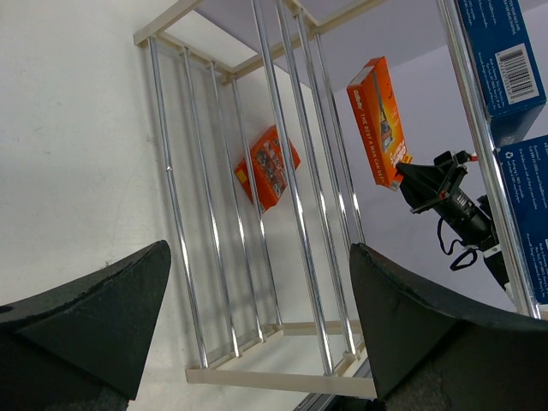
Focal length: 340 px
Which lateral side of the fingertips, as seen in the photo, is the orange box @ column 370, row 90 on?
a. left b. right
b
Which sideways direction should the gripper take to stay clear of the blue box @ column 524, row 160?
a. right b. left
b
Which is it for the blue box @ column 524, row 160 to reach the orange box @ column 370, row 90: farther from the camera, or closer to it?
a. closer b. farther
b
